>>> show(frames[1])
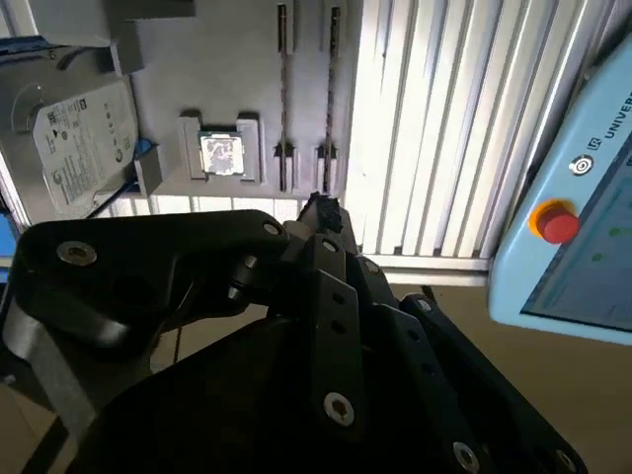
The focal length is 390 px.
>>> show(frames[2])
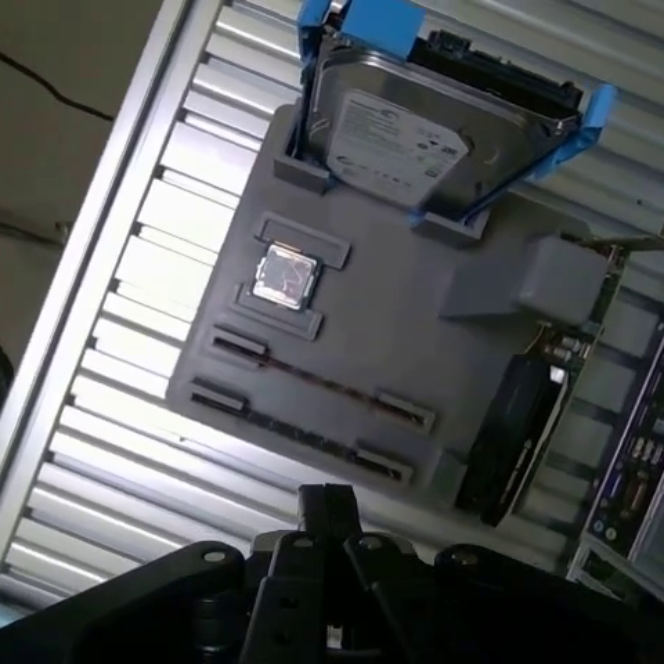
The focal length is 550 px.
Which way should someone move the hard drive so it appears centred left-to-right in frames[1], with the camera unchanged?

Right.

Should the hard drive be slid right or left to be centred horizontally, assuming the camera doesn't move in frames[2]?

Left.

